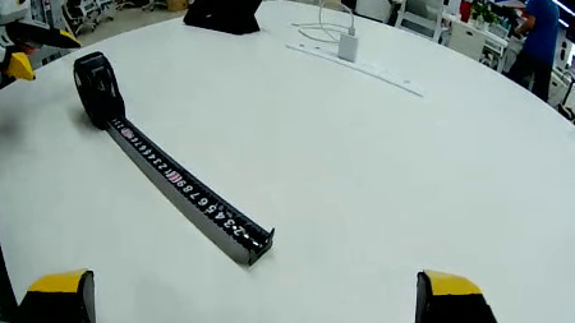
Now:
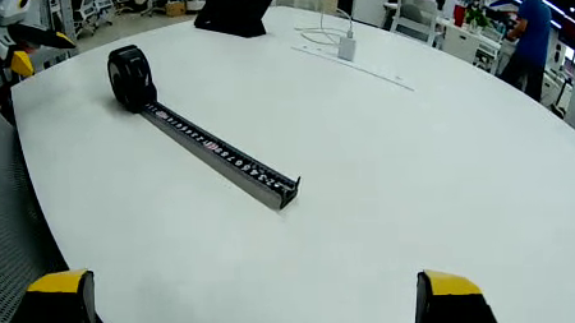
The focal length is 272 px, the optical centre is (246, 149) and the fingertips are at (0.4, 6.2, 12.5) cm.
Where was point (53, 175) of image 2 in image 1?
[16, 195]
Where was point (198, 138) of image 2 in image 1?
[162, 163]
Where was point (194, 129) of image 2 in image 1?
[158, 154]
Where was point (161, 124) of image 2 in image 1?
[125, 145]
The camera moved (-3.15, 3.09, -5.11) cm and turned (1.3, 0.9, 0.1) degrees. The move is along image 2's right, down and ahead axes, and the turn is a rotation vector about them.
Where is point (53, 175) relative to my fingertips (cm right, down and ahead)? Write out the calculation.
Match in image 1: (16, 195)
Lens distortion: too large to triangulate
Depth ~ 25.7 cm
Right of the camera ~ -22.6 cm
Down from the camera ~ 3.0 cm
Offset = (right, down, depth) - fingertips = (-22.6, 3.0, 25.7) - (0.4, 6.2, 12.5) = (-23.0, -3.2, 13.2) cm
Between the fingers? no
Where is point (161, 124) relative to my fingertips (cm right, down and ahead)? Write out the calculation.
Match in image 1: (125, 145)
Lens distortion: too large to triangulate
Depth ~ 32.7 cm
Right of the camera ~ -10.7 cm
Down from the camera ~ -3.1 cm
Offset = (right, down, depth) - fingertips = (-10.7, -3.1, 32.7) - (0.4, 6.2, 12.5) = (-11.1, -9.3, 20.2) cm
Between the fingers? no
